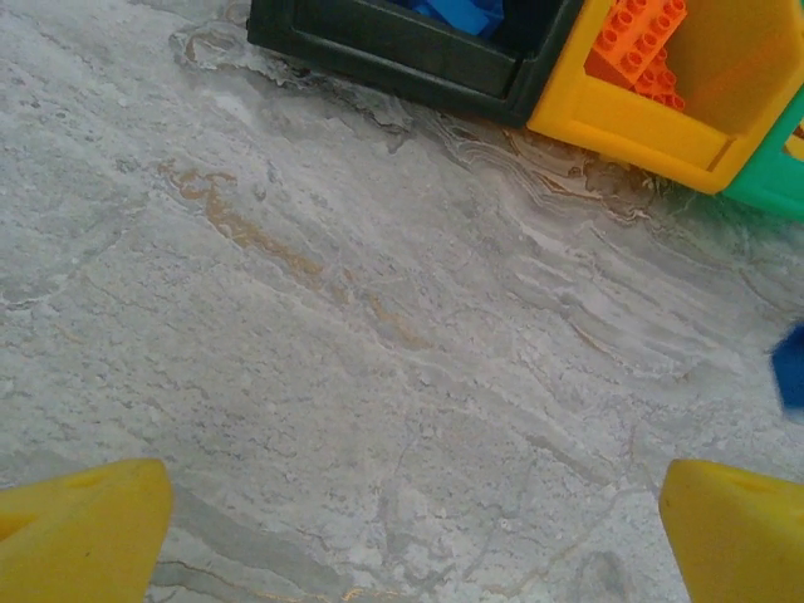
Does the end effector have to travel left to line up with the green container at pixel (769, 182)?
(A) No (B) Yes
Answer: A
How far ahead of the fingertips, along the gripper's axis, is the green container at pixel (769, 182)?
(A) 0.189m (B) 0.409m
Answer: A
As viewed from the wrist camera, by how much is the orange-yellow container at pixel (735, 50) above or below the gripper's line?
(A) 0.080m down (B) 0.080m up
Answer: B
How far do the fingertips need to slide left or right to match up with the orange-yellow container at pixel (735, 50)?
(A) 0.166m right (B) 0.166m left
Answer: A
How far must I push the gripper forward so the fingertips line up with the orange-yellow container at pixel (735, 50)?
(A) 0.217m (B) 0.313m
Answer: A
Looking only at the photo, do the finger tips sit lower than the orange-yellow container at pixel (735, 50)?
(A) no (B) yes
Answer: B
